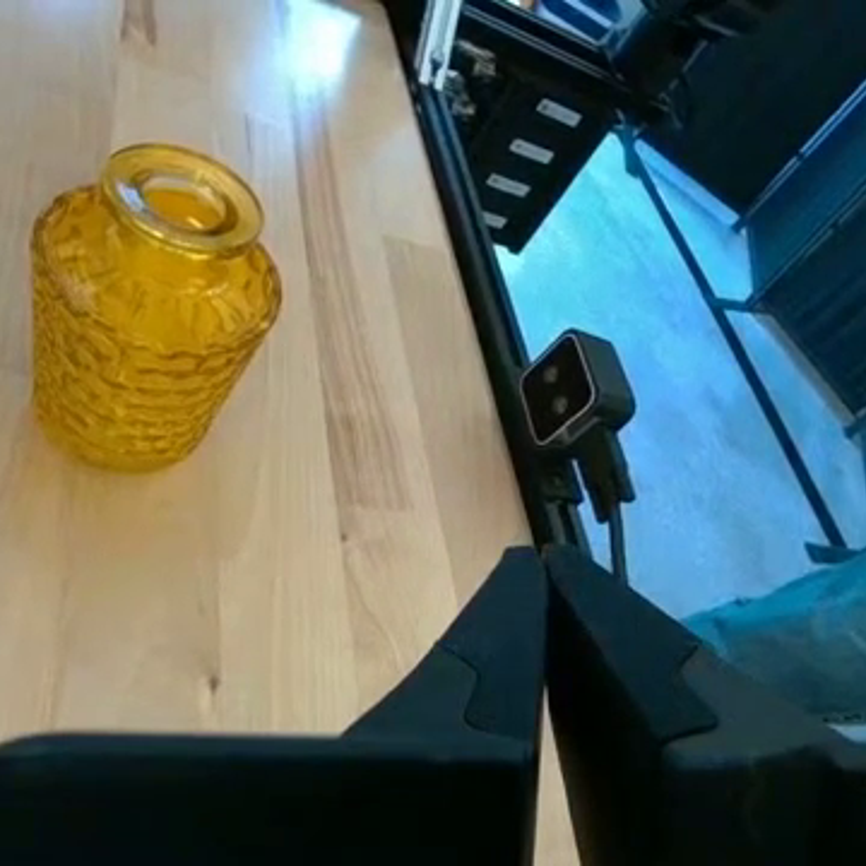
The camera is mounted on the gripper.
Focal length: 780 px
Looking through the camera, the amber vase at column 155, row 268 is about 8.7 inches away.
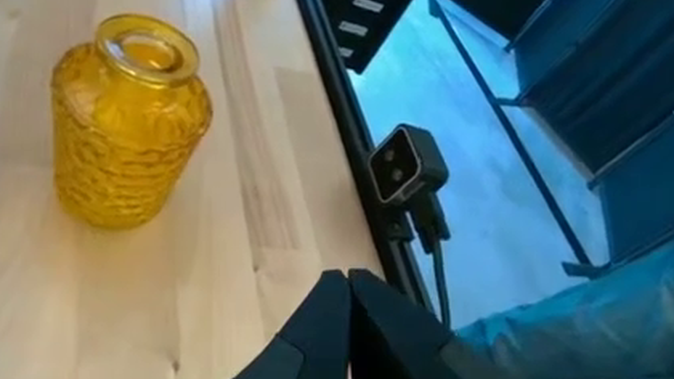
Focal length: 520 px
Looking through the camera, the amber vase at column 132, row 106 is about 9.0 inches away.
